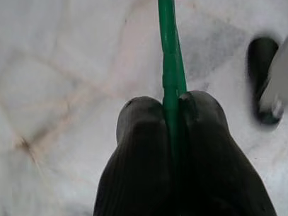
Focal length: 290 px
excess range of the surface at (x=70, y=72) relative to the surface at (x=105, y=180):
62.0 centimetres
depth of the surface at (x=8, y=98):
77.5 centimetres
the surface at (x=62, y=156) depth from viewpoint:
74.2 centimetres
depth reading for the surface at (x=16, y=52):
74.3 centimetres
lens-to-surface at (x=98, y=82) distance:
67.3 centimetres
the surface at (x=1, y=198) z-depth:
80.3 centimetres
